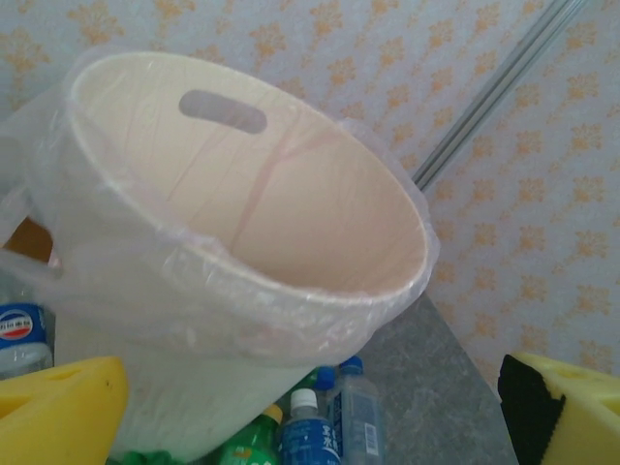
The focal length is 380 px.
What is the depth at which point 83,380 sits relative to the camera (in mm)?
80

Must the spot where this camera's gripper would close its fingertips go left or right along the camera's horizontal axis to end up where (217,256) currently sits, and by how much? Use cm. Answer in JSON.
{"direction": "left", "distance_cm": 3.9}

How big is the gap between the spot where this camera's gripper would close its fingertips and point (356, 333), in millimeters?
111

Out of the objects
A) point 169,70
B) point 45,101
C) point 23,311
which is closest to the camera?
point 45,101

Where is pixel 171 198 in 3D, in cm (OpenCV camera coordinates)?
(-14.4, -3.8, 41.1)

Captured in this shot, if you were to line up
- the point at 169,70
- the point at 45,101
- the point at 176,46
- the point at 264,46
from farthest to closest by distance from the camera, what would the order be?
the point at 264,46 > the point at 176,46 > the point at 169,70 > the point at 45,101

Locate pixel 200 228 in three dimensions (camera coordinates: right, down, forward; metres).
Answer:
(-0.125, -0.006, 0.453)

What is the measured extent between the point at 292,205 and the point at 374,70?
1.223ft

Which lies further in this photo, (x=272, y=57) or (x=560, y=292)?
(x=560, y=292)

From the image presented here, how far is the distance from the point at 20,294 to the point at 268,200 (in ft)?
0.843

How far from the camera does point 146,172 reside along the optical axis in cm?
36.4

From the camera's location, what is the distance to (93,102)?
245 mm

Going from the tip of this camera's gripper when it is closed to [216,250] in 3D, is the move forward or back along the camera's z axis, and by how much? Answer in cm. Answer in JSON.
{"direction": "forward", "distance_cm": 7.2}

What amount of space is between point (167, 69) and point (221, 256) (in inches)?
8.55

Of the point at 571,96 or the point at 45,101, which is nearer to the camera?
the point at 45,101

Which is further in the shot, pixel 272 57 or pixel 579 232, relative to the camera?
pixel 579 232

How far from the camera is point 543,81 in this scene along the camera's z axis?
722 millimetres

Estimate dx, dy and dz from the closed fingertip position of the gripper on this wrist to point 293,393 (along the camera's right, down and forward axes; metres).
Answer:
(-0.016, 0.155, 0.355)

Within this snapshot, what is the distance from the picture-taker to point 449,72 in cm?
72.4

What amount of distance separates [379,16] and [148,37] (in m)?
0.345

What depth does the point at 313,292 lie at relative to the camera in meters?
0.183

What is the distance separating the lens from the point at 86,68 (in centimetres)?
22.6

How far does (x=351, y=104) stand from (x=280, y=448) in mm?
560

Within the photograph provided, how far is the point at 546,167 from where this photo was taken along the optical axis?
2.321ft

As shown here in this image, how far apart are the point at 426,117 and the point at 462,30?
0.173 meters

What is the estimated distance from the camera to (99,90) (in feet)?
0.815

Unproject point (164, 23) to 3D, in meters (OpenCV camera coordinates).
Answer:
(-0.182, -0.271, 0.487)
